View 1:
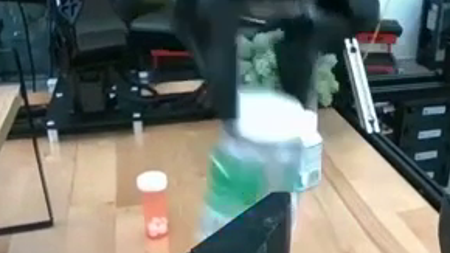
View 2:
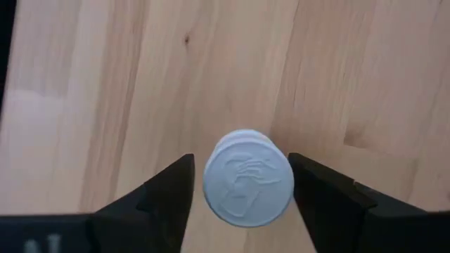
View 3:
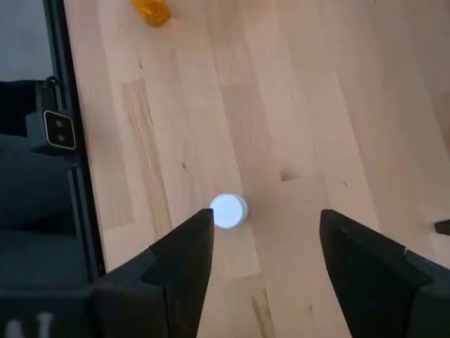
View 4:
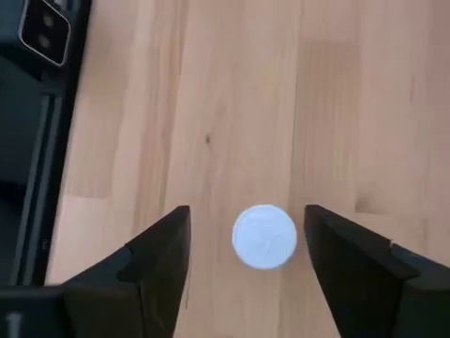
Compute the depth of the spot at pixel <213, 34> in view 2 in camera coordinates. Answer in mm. 143 mm
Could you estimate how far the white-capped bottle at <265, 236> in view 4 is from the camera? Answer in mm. 154 mm
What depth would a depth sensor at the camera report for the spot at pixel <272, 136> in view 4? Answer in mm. 228 mm
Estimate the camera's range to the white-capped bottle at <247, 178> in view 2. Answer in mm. 84 mm
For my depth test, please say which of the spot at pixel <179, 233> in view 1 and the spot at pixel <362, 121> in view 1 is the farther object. The spot at pixel <362, 121> in view 1
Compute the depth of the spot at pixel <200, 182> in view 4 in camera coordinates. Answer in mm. 231 mm
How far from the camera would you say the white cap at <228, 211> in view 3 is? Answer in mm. 300 mm
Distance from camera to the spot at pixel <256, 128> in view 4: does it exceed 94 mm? Yep
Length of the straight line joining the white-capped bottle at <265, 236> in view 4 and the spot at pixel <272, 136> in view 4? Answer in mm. 95 mm
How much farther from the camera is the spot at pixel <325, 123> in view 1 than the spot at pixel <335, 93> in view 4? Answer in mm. 553 mm
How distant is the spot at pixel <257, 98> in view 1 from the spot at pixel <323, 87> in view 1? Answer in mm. 346 mm
